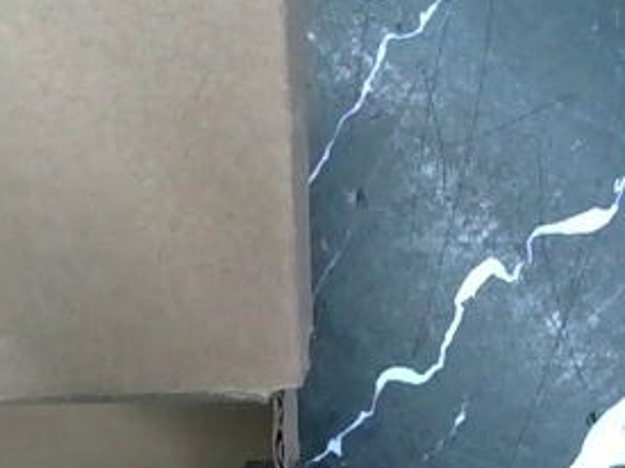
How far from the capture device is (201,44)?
0.351 ft

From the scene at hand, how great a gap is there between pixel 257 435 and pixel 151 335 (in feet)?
0.183

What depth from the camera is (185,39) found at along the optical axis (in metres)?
0.107

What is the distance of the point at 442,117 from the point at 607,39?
0.099 feet

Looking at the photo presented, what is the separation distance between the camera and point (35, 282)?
10.7cm

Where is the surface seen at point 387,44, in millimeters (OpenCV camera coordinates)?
(12, -31, 168)

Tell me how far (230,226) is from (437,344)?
7.3 cm

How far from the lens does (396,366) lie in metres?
0.172

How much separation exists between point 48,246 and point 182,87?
0.022 meters

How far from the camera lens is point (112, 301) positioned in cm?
10.8

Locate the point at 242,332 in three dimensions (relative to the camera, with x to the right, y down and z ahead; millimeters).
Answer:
(-8, 11, 109)

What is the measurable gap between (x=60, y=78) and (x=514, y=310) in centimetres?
9.4

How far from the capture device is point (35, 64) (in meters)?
0.106

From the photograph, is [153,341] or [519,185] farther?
[519,185]

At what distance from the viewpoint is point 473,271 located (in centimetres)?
17.1

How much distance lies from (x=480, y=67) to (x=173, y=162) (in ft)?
0.253

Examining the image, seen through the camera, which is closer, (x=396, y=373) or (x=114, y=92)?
(x=114, y=92)

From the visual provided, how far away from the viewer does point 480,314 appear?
171mm

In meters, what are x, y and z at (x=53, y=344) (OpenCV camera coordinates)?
(-0.028, 0.012, 0.108)

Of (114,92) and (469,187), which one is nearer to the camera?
(114,92)

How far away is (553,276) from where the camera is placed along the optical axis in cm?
17.1
